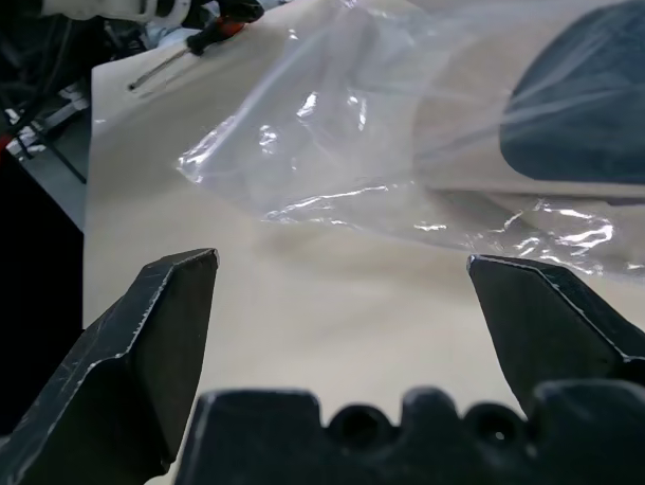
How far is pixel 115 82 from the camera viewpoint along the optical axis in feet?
1.583

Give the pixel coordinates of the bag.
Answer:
(329, 127)

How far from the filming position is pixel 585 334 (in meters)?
0.065

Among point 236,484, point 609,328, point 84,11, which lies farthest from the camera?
point 84,11

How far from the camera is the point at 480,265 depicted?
9.9 centimetres

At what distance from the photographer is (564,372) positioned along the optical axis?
6.9 centimetres

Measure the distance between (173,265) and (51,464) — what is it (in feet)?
0.113

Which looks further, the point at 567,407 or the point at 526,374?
the point at 526,374

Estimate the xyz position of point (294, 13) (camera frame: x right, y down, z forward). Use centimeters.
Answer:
(-3.6, -29.2, 52.8)

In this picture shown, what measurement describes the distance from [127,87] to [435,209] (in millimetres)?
398

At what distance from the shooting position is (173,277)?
72 mm

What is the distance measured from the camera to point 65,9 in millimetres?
359

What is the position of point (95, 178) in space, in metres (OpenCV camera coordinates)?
(-0.198, -0.056, 0.358)

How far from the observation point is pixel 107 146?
388 millimetres

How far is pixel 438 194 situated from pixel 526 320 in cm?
17.0

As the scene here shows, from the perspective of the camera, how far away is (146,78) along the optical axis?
473 mm

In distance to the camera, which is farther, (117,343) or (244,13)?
(244,13)
